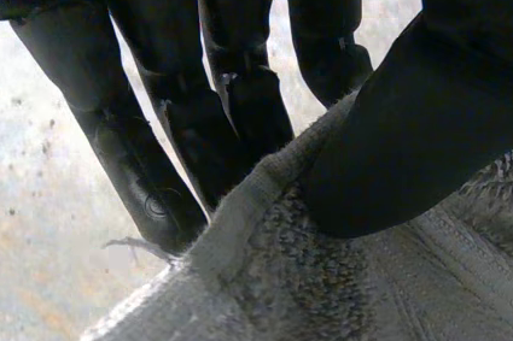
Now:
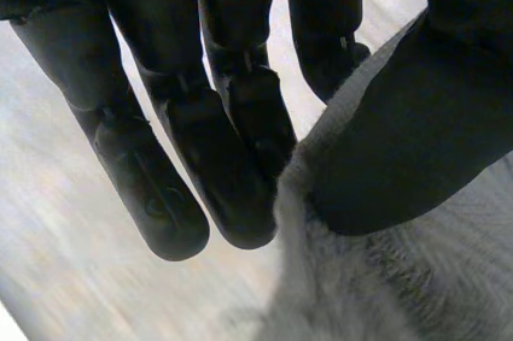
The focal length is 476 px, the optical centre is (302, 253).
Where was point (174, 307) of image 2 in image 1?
out of view
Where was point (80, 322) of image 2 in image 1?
out of view
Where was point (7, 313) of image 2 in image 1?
out of view
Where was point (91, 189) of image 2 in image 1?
out of view
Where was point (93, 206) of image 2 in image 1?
out of view
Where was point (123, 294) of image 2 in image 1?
out of view
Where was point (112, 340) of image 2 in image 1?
out of view
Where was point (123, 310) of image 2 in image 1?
out of view
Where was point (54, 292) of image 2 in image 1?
out of view
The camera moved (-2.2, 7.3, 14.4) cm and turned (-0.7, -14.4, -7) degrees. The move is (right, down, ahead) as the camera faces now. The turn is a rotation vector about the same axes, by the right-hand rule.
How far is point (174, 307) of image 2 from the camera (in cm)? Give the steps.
Same point in image 1: out of view, so can't triangulate
Depth ≈ 56.6 cm
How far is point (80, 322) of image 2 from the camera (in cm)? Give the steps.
Same point in image 1: out of view, so can't triangulate
Depth ≈ 58.5 cm
